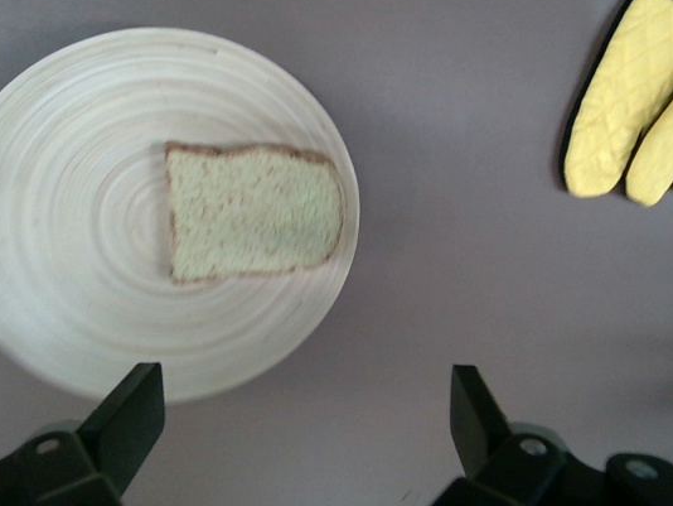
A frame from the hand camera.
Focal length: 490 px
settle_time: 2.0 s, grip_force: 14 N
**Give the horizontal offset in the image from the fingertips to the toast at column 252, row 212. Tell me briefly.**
Maybe 2.4 inches left.

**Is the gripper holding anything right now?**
No, there's nothing between the fingers.

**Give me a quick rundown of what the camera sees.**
Top-down view of a plain grey surface with a slice of bread on a round, pale plate at the left. A yellow quilted mitt with dark edging is partly in view at the top right. Two black gripper fingers show along the bottom edge.

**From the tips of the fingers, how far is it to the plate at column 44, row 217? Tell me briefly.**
11.7 inches.

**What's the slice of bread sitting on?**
It's on the round, pale plate.

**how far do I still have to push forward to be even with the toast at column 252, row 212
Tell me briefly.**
About 9.5 inches along the axis.

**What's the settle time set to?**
Settle time is 2.0 s.

